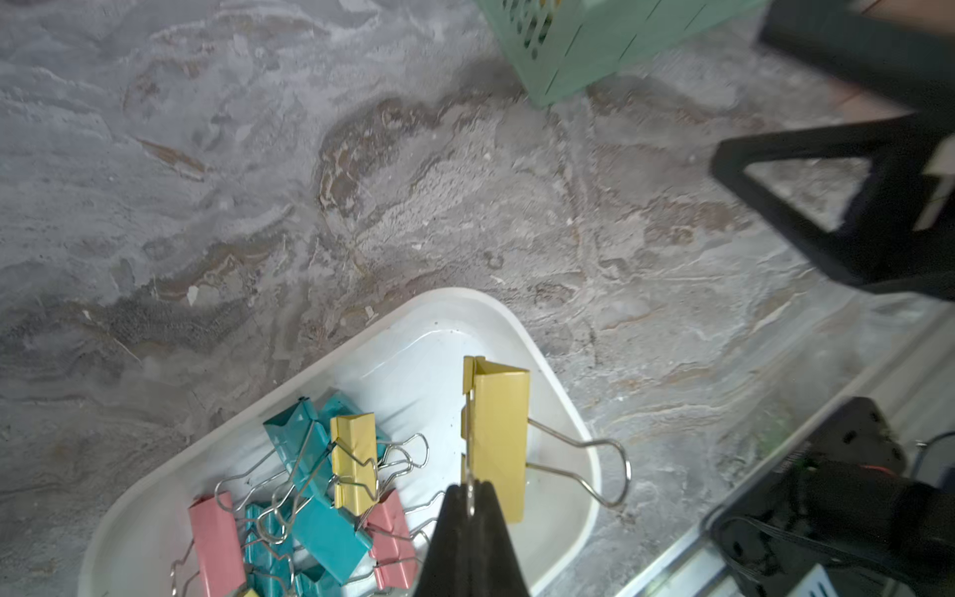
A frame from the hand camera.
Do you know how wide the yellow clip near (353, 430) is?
0.025 m
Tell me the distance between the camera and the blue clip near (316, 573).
0.207 m
